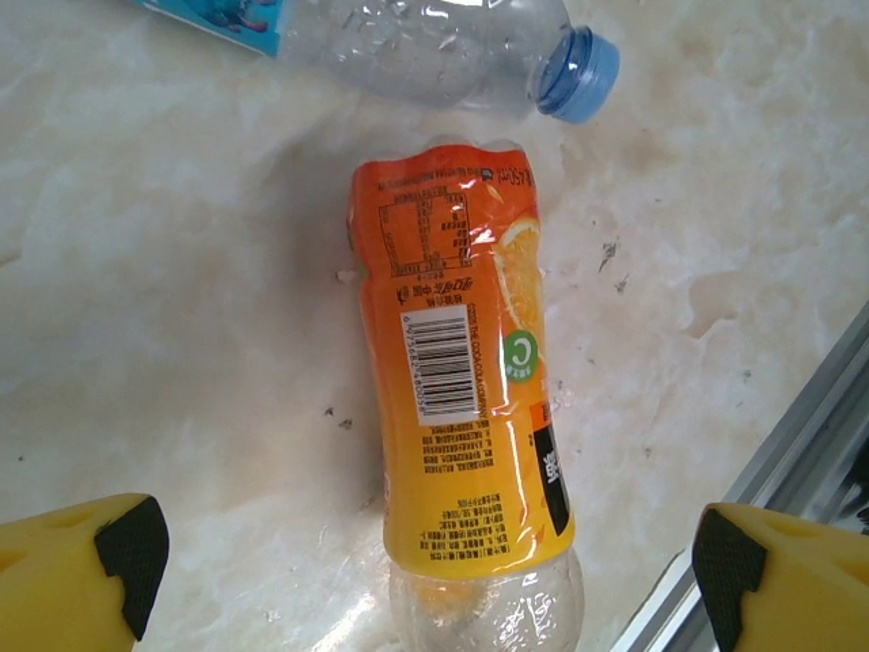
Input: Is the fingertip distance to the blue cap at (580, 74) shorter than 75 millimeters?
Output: no
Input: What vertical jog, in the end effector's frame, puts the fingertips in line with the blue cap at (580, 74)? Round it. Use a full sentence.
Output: The gripper's vertical error to the blue cap at (580, 74), expressed in its own frame, is 7 centimeters up.
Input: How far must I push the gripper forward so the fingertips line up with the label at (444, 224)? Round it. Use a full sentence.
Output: For the fingertips to be even with the label at (444, 224), the arm must advance 8 centimeters.
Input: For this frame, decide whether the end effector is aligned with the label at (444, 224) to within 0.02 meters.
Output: no
